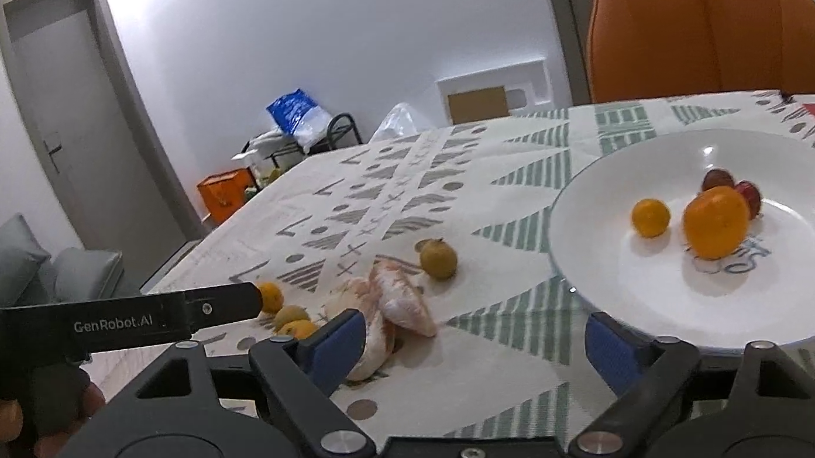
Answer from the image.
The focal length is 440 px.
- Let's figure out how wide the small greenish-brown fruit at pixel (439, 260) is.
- 2.6cm wide.
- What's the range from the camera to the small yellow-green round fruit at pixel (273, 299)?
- I'd estimate 29.7cm.
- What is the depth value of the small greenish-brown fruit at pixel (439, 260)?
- Depth: 27.8cm.
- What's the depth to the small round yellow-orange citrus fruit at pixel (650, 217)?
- Estimated at 24.7cm.
